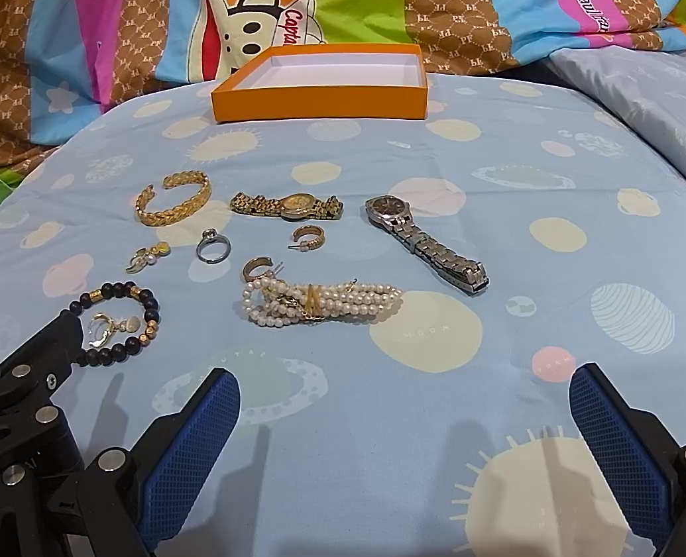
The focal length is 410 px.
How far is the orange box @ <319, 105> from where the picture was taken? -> The camera is separated from the orange box @ <319, 105> by 35 centimetres.
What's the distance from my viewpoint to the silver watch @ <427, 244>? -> The image puts the silver watch @ <427, 244> at a depth of 21 centimetres.
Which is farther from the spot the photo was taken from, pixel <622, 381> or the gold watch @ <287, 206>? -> Seen from the camera, of pixel <622, 381> and the gold watch @ <287, 206> the further one is the gold watch @ <287, 206>.
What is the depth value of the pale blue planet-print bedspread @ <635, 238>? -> The image puts the pale blue planet-print bedspread @ <635, 238> at a depth of 21 centimetres.
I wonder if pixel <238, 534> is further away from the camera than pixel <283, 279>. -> no
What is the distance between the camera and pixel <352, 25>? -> The image puts pixel <352, 25> at a depth of 54 centimetres.
